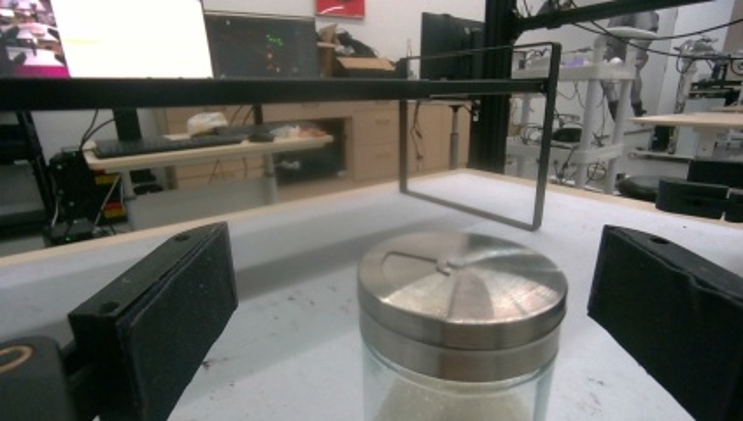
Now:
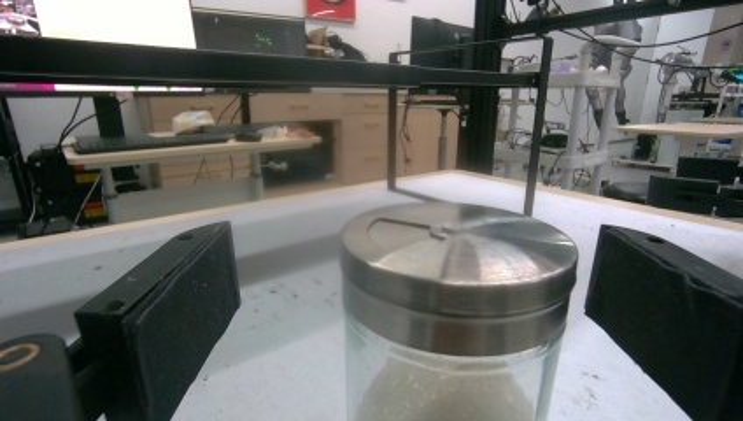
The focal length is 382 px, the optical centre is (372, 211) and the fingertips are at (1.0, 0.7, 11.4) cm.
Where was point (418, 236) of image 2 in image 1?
[425, 271]
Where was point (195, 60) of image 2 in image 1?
[208, 88]
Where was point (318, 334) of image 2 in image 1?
[335, 341]
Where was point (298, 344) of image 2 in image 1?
[316, 351]
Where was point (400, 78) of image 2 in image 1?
[409, 91]
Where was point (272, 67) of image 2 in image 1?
[283, 90]
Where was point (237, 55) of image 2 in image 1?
[249, 81]
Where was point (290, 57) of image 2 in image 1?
[304, 79]
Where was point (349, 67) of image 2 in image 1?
[360, 85]
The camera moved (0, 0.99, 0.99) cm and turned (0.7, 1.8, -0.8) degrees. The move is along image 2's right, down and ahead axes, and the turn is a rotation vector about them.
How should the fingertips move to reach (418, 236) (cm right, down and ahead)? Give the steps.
In image 1: (425, 271)
Lens distortion: small
Without the rotation = (425, 271) rotated by (-0.7, -1.8, 0.8) degrees = (412, 276)
Disparity in y = 276 - 236 = 40 px
Pixels from centre = 276 - 211 = 65 px
Depth = (focal length * move down - pixels from centre * move ahead) / disparity = (382 * 0.99 - 65 * 0.99) / 40 = (378.18 - 64.35) / 40 = 313.83 / 40 = 7.8 cm
Right of the camera = (x - centre x) * depth / focal length = (418 - 372) * 7.8 / 382 = 0.9 cm
Down from the camera = (y - centre y) * depth / focal length = (236 - 211) * 7.8 / 382 = 0.5 cm
Offset = (right, down, depth) - fingertips = (0.9, 0.5, 7.8) - (1.0, 0.7, 11.4) = (-0.1, -0.2, -3.6) cm
Between the fingers? maybe
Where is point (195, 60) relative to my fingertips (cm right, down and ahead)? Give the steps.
In image 1: (208, 88)
Lens distortion: small
Without the rotation = (208, 88) rotated by (-0.7, -1.8, 0.8) degrees = (196, 89)
Disparity in y = 89 - 60 = 29 px
Pixels from centre = 89 - 211 = -122 px
Depth = (focal length * move down - pixels from centre * move ahead) / disparity = (382 * 0.99 - (-122) * 0.99) / 29 = (378.18 - (-120.78)) / 29 = 498.96 / 29 = 17.2 cm
Right of the camera = (x - centre x) * depth / focal length = (195 - 372) * 17.2 / 382 = -8.0 cm
Down from the camera = (y - centre y) * depth / focal length = (60 - 211) * 17.2 / 382 = -6.8 cm
Offset = (right, down, depth) - fingertips = (-8.0, -6.8, 17.2) - (1.0, 0.7, 11.4) = (-9.0, -7.5, 5.8) cm
Between the fingers? no
